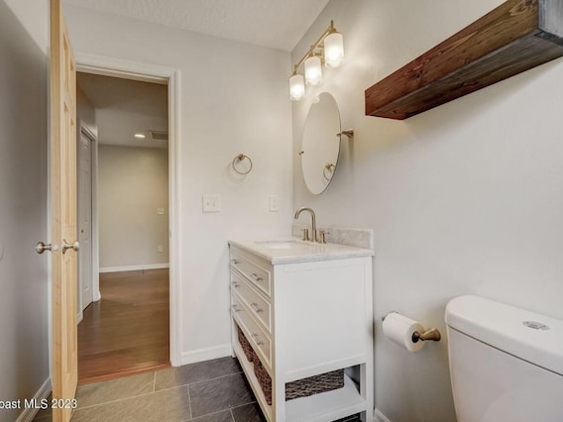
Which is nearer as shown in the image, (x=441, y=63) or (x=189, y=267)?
(x=441, y=63)

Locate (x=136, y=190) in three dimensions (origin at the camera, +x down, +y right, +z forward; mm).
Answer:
(-385, -2762, 4794)

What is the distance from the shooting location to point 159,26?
5.95ft

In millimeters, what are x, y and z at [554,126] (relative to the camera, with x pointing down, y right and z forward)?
(-232, 744, 753)

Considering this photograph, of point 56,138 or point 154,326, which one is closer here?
point 56,138

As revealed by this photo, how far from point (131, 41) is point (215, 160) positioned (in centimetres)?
98

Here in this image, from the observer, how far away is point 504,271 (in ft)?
2.82

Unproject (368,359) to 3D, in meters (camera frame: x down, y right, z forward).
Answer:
(0.75, 0.43, 1.34)

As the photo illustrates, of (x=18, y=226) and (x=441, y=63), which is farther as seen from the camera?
(x=18, y=226)

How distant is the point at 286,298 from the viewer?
1.18 meters

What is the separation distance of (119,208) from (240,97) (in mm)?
3863

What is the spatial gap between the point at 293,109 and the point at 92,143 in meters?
2.42

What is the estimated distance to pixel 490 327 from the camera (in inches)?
28.1

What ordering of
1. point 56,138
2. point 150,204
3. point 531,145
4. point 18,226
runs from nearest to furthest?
point 531,145 → point 56,138 → point 18,226 → point 150,204

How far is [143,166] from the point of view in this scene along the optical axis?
191 inches

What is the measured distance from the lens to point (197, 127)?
1.90m

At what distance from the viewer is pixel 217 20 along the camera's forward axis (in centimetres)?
180

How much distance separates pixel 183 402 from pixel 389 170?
1680 millimetres

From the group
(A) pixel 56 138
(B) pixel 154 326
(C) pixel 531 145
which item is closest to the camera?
(C) pixel 531 145

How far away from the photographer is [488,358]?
28.2 inches

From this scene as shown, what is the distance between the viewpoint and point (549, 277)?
76cm

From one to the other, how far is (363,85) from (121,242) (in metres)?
4.91

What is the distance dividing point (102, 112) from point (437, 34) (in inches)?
142
